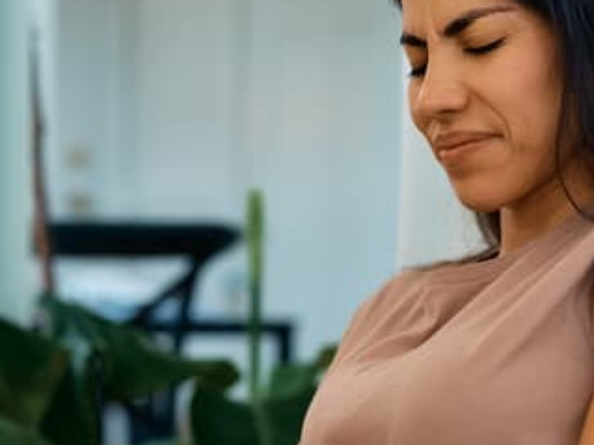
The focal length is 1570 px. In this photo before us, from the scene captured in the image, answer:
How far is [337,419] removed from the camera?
44.9 inches

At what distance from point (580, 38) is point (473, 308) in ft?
0.69

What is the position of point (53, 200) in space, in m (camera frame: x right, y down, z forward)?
(-0.85, -0.08, 5.51)

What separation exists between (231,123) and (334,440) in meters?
3.39

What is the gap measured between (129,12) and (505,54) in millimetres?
4454

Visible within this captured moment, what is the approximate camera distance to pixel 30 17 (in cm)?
247

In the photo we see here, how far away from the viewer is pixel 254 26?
431 cm

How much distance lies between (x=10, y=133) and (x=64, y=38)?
130 inches

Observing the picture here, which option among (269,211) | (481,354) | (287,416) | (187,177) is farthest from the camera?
(187,177)

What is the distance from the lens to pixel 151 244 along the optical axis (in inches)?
133

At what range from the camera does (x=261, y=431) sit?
197 cm

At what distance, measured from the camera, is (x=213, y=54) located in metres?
4.61

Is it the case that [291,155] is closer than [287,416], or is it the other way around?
[287,416]

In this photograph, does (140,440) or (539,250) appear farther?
(140,440)

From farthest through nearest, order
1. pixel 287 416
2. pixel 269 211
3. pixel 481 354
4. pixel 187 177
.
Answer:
pixel 187 177 > pixel 269 211 > pixel 287 416 > pixel 481 354

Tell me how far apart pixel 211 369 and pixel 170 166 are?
300 cm

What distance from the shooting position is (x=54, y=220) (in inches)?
135

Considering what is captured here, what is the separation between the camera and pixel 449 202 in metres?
1.58

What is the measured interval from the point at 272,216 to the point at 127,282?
1.16 metres

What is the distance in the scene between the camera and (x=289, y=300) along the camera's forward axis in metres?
3.95

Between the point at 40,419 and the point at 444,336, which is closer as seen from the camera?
the point at 444,336

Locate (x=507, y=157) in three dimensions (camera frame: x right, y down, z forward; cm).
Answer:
(16, -5, 117)

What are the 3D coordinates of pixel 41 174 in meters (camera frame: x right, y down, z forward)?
(-0.42, -0.08, 2.62)
